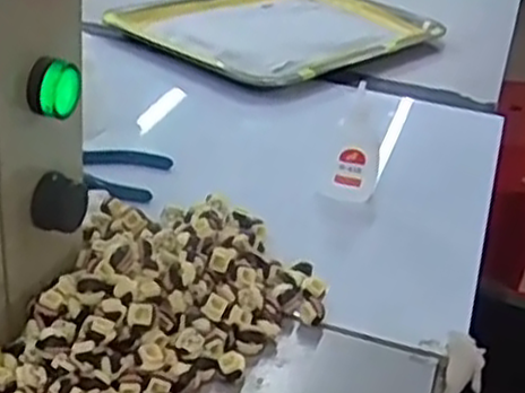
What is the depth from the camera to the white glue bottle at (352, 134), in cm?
60.4
